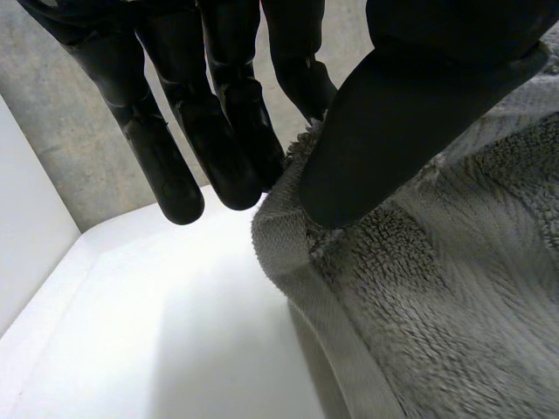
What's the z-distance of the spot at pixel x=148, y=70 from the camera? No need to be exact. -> about 0.53 meters
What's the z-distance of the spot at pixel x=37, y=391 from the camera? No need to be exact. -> about 0.23 meters
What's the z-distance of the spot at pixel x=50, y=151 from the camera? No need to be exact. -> about 0.54 meters
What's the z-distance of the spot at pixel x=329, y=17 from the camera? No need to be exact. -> about 0.56 meters
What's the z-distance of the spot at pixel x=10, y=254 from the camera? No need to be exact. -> about 0.39 meters
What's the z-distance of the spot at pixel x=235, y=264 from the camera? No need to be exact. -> about 0.31 meters
